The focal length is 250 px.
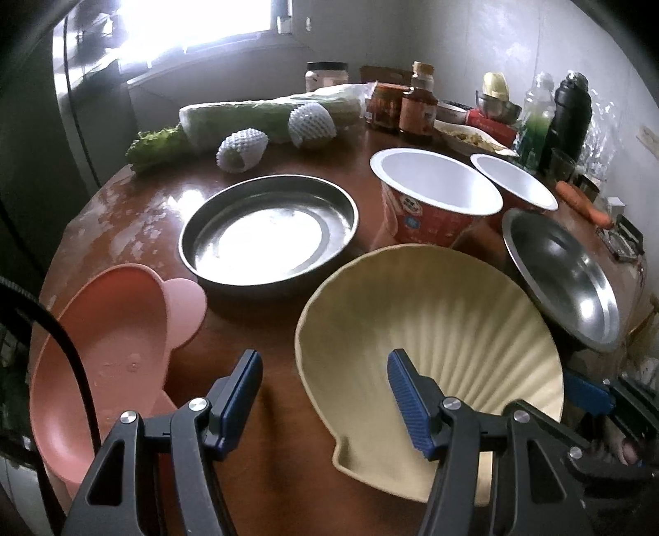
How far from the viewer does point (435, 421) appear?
6.7 cm

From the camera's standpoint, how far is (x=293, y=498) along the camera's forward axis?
87 millimetres

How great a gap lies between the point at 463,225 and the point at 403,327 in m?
0.084

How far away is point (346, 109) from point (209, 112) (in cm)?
20.7

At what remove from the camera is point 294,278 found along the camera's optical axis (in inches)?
5.54

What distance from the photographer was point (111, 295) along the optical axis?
13.6cm

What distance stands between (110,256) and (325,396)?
254 millimetres

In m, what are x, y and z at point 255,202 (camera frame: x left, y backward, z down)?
(0.068, -0.224, -0.081)

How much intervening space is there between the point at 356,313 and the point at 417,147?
1.165ft

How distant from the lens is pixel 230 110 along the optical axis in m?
0.276

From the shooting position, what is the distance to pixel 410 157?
20.1 centimetres

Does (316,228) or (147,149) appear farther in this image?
(147,149)

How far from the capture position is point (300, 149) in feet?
1.064

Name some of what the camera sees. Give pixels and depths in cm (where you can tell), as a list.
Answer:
- round wooden table [268,330]: 14.6 cm
- pink bear-eared bowl [111,342]
- flat steel pan [268,231]: 20.2 cm
- cream shell-shaped plate [445,330]: 13.9 cm

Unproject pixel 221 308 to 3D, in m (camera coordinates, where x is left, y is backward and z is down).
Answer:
(0.069, -0.154, 0.013)

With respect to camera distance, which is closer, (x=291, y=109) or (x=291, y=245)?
(x=291, y=245)

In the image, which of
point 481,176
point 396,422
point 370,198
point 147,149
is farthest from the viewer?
point 147,149

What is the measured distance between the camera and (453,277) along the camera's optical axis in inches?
5.85
